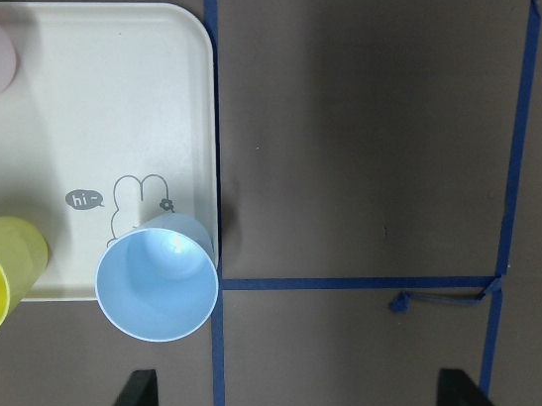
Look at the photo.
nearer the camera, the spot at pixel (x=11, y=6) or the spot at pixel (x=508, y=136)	the spot at pixel (x=11, y=6)
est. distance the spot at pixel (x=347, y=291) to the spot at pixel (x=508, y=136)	7 inches
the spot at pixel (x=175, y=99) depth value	13 inches
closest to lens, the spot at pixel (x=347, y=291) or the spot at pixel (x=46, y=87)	the spot at pixel (x=46, y=87)
